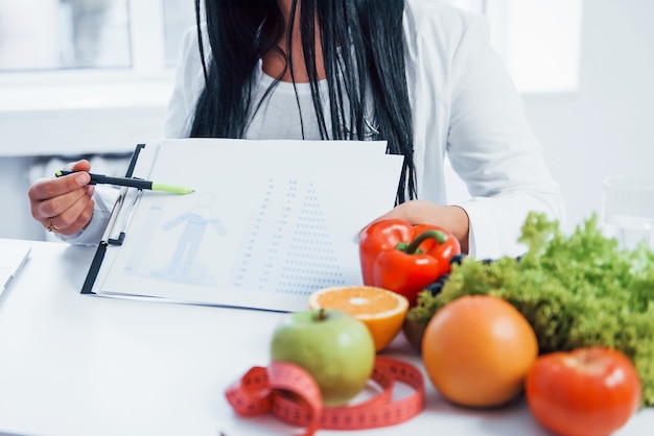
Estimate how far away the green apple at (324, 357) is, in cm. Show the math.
Edges: (270, 356), (375, 356)
Actual span ≈ 8.8 cm
Apparent span = 375 − 270 = 105 px
Focal length ≈ 820 px
Distance from the camera = focal length × actual span / apparent span = 820 × 8.8 / 105 = 68.7 cm
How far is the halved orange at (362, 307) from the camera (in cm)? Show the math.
Edges: (316, 291), (392, 340)
Actual span ≈ 9.2 cm
Apparent span = √((392 − 316)² + (340 − 291)²) = 90 px
Distance from the camera = focal length × actual span / apparent span = 820 × 9.2 / 90 = 83.8 cm
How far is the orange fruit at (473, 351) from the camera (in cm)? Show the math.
Edges: (421, 351), (537, 351)
Actual span ≈ 9.8 cm
Apparent span = 537 − 421 = 116 px
Distance from the camera = focal length × actual span / apparent span = 820 × 9.8 / 116 = 69.3 cm
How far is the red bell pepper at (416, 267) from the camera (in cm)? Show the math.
Edges: (359, 251), (460, 251)
Actual span ≈ 11.0 cm
Apparent span = 460 − 359 = 101 px
Distance from the camera = focal length × actual span / apparent span = 820 × 11.0 / 101 = 89.3 cm
